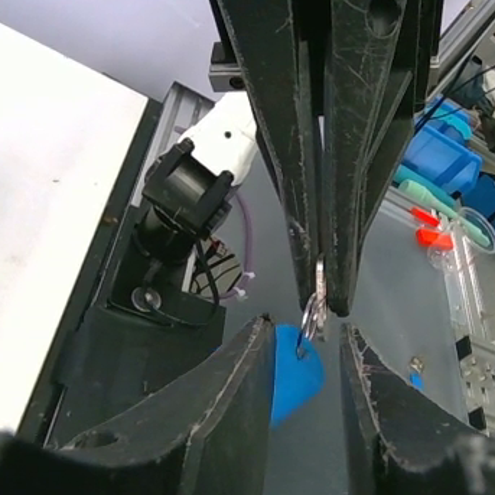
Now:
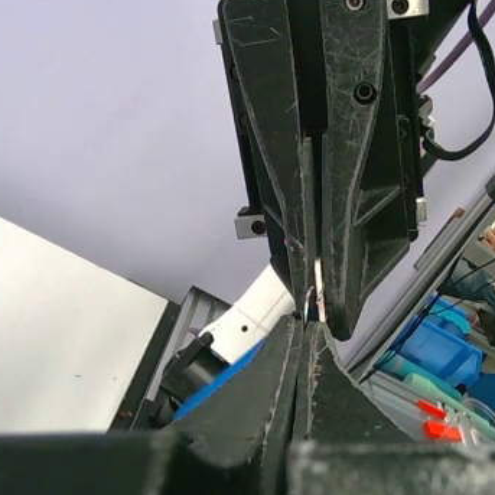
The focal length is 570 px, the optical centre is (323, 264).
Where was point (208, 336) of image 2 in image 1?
[188, 143]
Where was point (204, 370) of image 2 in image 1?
[188, 176]
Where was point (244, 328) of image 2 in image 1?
[227, 134]
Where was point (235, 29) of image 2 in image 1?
moved
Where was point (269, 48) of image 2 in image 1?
moved
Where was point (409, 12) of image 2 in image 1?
out of view
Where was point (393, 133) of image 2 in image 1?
moved
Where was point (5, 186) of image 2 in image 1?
out of view
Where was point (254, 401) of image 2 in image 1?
on the gripper
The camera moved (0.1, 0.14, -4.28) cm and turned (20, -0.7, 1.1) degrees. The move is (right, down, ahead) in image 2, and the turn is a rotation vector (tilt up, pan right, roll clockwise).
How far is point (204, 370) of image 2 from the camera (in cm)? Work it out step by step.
Same point in image 1: (188, 176)
Lens distortion: small
Without the rotation = (188, 176) rotated by (-20, 0.7, -1.1) degrees = (195, 380)
Shift in y = 380 - 370 = 10 px
Pixels from centre = 380 - 264 = 116 px
Depth = (focal length * move down - pixels from centre * move ahead) / shift = (570 * 0.14 - 116 * (-4.28)) / 10 = (79.8 - (-496.48)) / 10 = 576.28 / 10 = 57.6 cm
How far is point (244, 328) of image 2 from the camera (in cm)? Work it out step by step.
Same point in image 1: (227, 134)
Lens distortion: small
Without the rotation = (227, 134) rotated by (-20, 0.7, -1.1) degrees = (235, 337)
Shift in x = 235 - 244 = -9 px, too small to triangulate
Estimated depth ~ 57.8 cm
